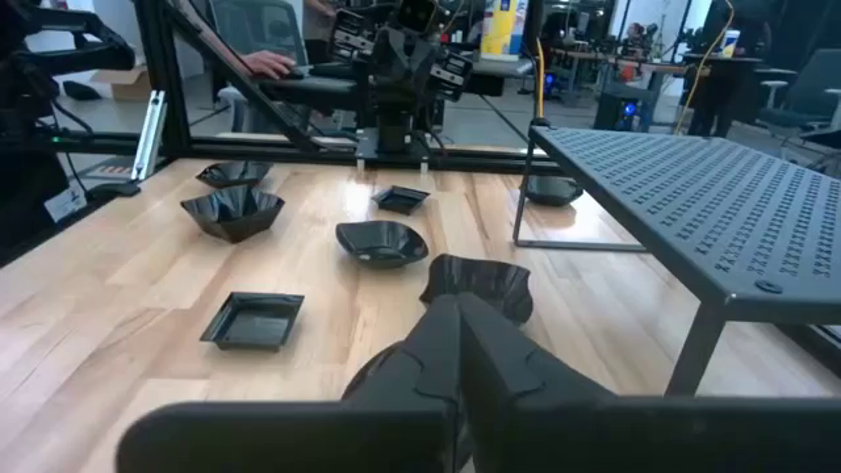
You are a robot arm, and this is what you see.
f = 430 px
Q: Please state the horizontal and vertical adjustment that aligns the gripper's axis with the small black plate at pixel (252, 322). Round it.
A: Left 6 inches, down 5 inches.
